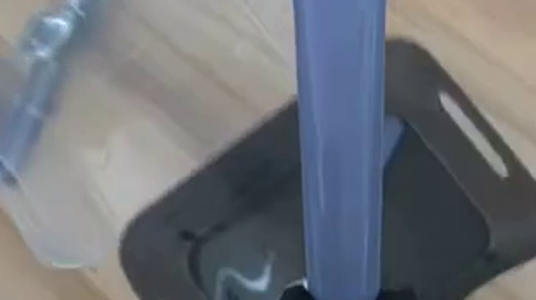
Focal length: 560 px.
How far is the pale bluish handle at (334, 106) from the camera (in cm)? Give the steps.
Real size: about 1.3 cm
Edge pixels: (300, 106), (382, 106)
Size in the image = 382 - 300 = 82 px
Distance from the camera = focal length * real size / size in the image = 560 * 1.3 / 82 = 8.9 cm
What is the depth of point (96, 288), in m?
0.38
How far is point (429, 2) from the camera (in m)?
0.38
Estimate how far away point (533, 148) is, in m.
0.36
